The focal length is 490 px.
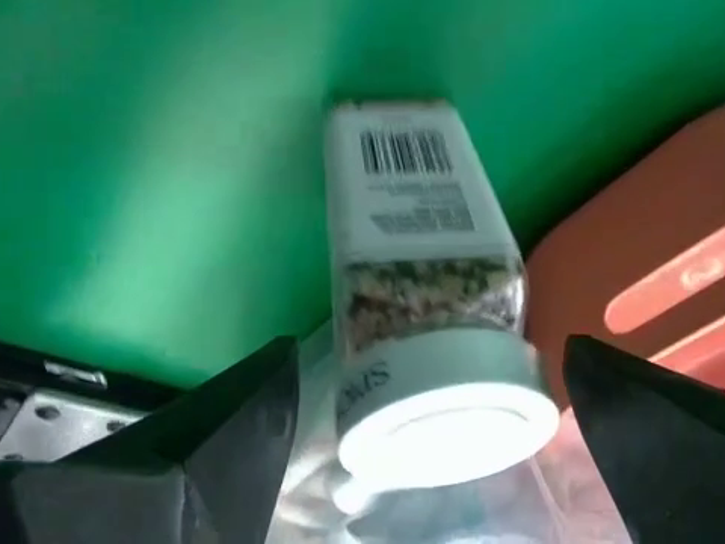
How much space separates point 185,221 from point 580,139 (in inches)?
5.75

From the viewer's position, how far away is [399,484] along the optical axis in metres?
0.103

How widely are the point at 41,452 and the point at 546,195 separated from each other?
251 mm

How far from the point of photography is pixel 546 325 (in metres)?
0.172

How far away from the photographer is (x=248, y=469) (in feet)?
0.259

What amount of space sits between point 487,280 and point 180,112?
0.354 feet

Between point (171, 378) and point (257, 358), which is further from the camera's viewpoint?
point (171, 378)

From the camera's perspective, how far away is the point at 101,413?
22.1 centimetres

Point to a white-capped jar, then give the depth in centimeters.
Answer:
(423, 325), 9.3 centimeters

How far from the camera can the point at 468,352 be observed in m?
0.086

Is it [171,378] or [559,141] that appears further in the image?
[171,378]

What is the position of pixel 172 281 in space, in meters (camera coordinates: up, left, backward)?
(-0.004, 0.076, -0.202)

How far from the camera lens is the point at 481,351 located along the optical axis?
0.086m

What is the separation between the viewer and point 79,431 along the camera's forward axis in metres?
0.226

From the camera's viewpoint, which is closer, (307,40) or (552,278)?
(307,40)

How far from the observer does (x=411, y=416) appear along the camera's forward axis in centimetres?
8.6

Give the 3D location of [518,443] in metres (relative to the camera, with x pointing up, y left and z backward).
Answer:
(-0.034, -0.031, -0.096)

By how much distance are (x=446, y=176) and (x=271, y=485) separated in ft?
0.261
